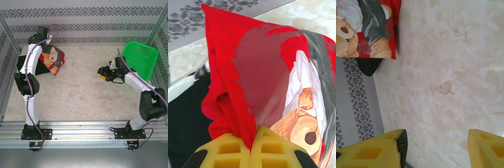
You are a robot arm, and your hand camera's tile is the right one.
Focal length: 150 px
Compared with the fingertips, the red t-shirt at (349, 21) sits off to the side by 20.4 cm to the left.
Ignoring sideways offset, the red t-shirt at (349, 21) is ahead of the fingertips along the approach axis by 31.0 cm.
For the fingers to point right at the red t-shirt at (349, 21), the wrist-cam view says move up.
